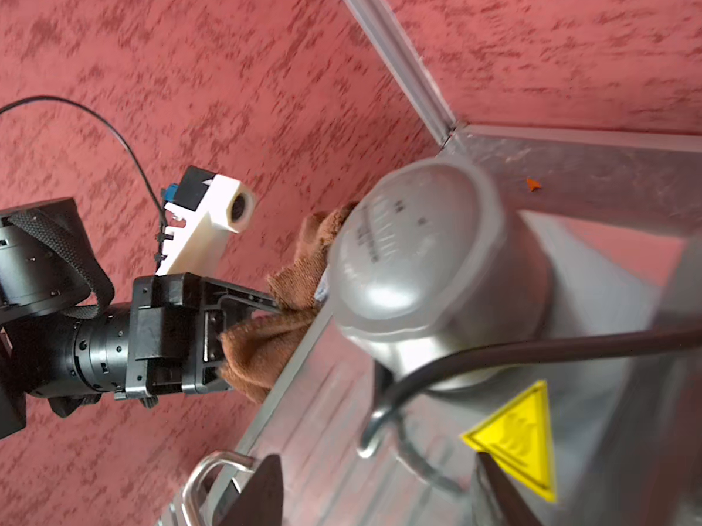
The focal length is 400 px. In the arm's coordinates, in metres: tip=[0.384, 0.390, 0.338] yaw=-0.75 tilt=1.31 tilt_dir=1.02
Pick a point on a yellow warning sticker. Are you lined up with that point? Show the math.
Yellow warning sticker: at (521, 441)
Going straight down, the gripper lands at: (462, 523)
Gap right in the picture ≈ 0.024 m
Gap up in the picture ≈ 0.017 m
Picture right, in the arm's axes = (cos(yaw), sin(yaw)) = (cos(-0.75), sin(-0.75)) = (0.732, -0.682)
Picture up, in the arm's axes = (-sin(yaw), cos(yaw)) = (0.682, 0.732)
Move = gap right × picture right + gap up × picture up = 0.024 × (0.732, -0.682) + 0.017 × (0.682, 0.732) = (0.029, -0.004) m
Target = tip + move = (0.384, 0.390) + (0.029, -0.004) = (0.413, 0.386) m
Length of the move = √(0.029² + (-0.004)²) = 0.029 m
Lined up (within 0.02 m)? 0.029 ≥ 0.02, so no
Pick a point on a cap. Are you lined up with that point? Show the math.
Cap: at (423, 277)
Going straight down, the gripper lands at: (462, 523)
Gap right in the picture ≈ 0.020 m, after correcting for the viewing angle (in raw pixels, the point is left of the landing spot)
Gap up in the picture ≈ 0.049 m
Picture right, in the arm's axes = (cos(yaw), sin(yaw)) = (cos(-0.75), sin(-0.75)) = (0.732, -0.682)
Picture up, in the arm's axes = (-sin(yaw), cos(yaw)) = (0.682, 0.732)
Move = gap right × picture right + gap up × picture up = 0.020 × (0.732, -0.682) + 0.049 × (0.682, 0.732) = (0.048, 0.022) m
Target = tip + move = (0.384, 0.390) + (0.048, 0.022) = (0.432, 0.412) m
Length of the move = √(0.048² + 0.022²) = 0.053 m
Lined up (within 0.02 m)? 0.053 ≥ 0.02, so no
